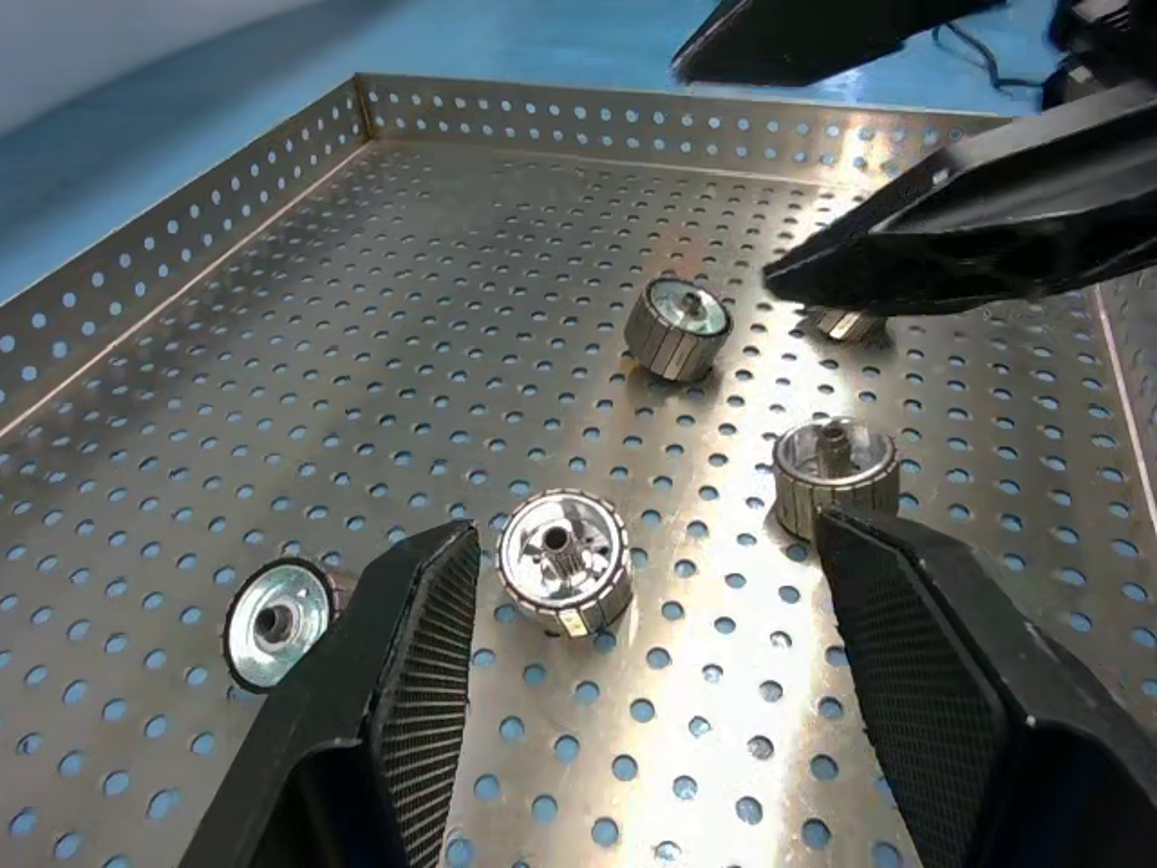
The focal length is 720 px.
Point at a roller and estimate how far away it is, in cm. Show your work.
Position in the image: (566, 563)
Opposite edges: (564, 490), (564, 633)
Size in the image = 633 - 490 = 143 px
True size ≈ 4.2 cm
Depth = focal length · true size / size in the image = 720 · 4.2 / 143 = 21.1 cm
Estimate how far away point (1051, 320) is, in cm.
29.3
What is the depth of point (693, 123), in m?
0.389
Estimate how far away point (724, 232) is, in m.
0.352
